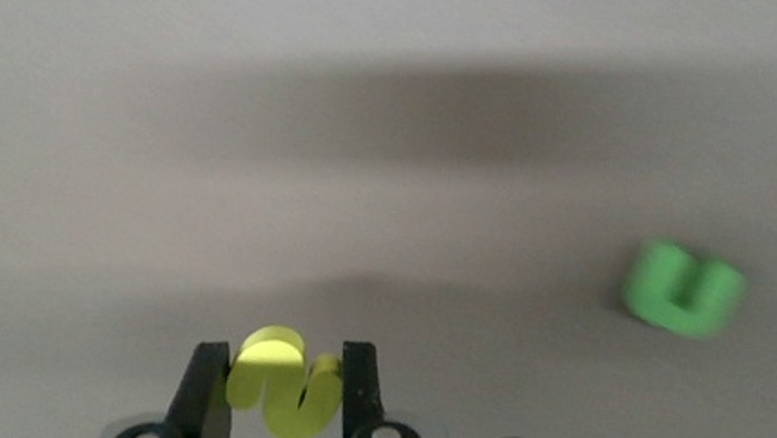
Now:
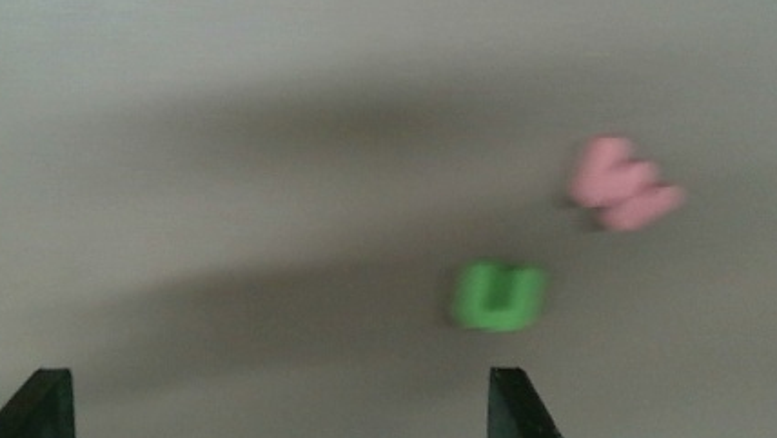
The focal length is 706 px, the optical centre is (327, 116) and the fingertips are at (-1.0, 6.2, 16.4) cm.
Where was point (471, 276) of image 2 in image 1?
[655, 257]
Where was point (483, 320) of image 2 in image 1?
[657, 314]
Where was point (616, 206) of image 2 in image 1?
out of view
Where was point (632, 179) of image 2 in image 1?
out of view
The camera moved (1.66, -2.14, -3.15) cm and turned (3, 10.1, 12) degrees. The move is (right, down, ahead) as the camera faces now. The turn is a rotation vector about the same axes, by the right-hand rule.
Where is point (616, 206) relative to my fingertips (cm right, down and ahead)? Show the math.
In image 1: out of view, so can't triangulate
Depth by eye ≈ 24.8 cm
Right of the camera = (x − centre x) × depth ÷ focal length = (616 − 327) × 24.8 ÷ 706 = 10.2 cm
Down from the camera = (y − centre y) × depth ÷ focal length = (206 − 116) × 24.8 ÷ 706 = 3.2 cm
Offset = (right, down, depth) − fingertips = (10.2, 3.2, 24.8) − (-1.0, 6.2, 16.4) = (11.2, -3.0, 8.4) cm
Between the fingers? no
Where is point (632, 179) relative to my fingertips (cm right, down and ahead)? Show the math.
In image 1: out of view, so can't triangulate
Depth by eye ≈ 24.7 cm
Right of the camera = (x − centre x) × depth ÷ focal length = (632 − 327) × 24.7 ÷ 706 = 10.7 cm
Down from the camera = (y − centre y) × depth ÷ focal length = (179 − 116) × 24.7 ÷ 706 = 2.2 cm
Offset = (right, down, depth) − fingertips = (10.7, 2.2, 24.7) − (-1.0, 6.2, 16.4) = (11.7, -4.0, 8.3) cm
Between the fingers? no
